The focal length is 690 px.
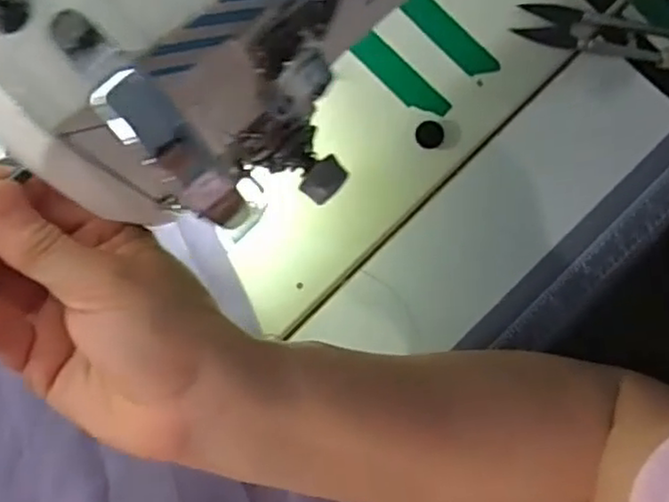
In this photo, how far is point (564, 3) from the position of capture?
379 mm

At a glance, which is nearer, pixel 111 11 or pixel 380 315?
pixel 111 11

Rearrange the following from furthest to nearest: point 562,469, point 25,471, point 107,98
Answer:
point 25,471 > point 562,469 > point 107,98

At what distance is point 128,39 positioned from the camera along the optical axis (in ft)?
0.53

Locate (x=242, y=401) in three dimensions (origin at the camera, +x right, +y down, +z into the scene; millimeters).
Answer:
(-33, 55, 257)

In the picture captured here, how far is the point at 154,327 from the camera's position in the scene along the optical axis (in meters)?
0.25

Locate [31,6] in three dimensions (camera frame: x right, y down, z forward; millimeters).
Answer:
(-69, -56, 158)

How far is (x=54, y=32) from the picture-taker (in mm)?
158

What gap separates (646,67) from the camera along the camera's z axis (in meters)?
0.38

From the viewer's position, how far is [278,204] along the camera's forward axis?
1.237 ft

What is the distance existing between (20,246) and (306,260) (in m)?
0.16

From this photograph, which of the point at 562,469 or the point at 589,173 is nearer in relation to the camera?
the point at 562,469

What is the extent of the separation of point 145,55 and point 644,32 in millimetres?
314

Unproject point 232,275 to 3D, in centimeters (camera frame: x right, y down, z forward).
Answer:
(-5.4, 1.3, 37.0)

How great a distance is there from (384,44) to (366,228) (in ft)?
0.34

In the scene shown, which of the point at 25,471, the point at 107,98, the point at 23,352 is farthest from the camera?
the point at 25,471

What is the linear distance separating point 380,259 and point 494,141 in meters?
0.09

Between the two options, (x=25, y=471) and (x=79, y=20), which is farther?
(x=25, y=471)

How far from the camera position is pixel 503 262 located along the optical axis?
37.3 cm

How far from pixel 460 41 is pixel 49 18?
26.9cm

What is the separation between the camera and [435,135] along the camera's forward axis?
0.37 metres

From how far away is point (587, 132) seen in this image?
37.1 cm
